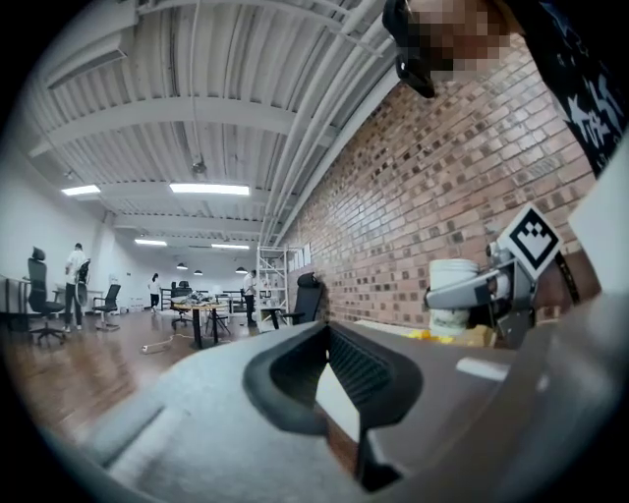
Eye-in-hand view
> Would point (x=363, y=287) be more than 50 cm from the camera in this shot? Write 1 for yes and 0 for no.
1
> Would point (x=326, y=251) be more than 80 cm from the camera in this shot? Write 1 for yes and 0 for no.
1
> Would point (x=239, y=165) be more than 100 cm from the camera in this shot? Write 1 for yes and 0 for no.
1
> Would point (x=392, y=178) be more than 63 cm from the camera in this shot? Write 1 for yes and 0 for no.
1
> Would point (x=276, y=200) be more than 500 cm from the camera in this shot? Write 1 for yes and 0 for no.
0
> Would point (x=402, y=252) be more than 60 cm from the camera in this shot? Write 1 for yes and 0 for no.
1
